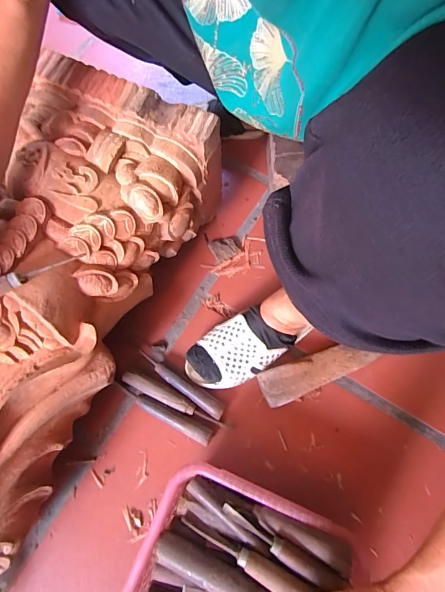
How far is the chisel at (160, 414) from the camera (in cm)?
48.9
